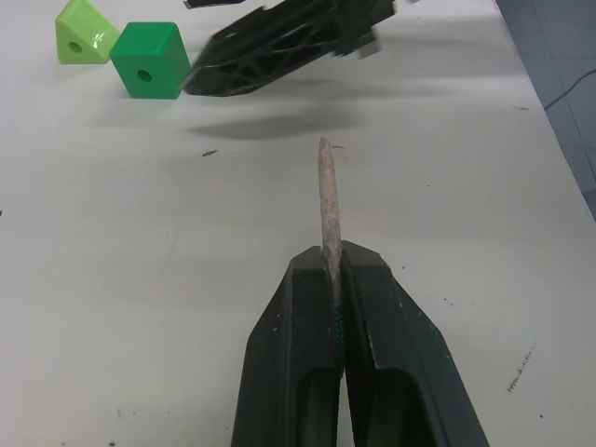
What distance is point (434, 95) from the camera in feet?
0.660

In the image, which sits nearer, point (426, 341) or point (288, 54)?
point (426, 341)

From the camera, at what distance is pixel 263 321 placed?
70 mm

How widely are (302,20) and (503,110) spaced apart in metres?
0.121

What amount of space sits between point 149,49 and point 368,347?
0.182 m

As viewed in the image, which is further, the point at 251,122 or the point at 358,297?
the point at 251,122

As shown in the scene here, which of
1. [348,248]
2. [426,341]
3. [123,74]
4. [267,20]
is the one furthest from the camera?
[123,74]

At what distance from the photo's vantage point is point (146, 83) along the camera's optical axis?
7.69 inches

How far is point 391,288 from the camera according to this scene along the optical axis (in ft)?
0.238

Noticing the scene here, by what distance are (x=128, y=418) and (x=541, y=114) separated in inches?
9.14

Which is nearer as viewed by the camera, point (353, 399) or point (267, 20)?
point (353, 399)

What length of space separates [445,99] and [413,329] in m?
0.171

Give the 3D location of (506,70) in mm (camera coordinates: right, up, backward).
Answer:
(123, 90, -213)

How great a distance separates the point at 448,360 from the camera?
0.206 feet

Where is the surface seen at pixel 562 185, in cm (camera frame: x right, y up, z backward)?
(11.9, 1.7, -16.3)

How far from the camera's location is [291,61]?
153mm

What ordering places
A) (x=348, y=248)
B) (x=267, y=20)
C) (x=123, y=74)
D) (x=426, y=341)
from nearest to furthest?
(x=426, y=341) → (x=348, y=248) → (x=267, y=20) → (x=123, y=74)

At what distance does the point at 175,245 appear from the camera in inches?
6.00

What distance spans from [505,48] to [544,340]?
187mm

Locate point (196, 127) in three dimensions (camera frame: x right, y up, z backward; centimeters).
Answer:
(-5.5, 5.2, -19.7)

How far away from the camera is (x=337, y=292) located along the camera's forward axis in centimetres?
7.8

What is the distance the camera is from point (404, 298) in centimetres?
7.2

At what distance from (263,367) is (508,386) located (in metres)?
0.093
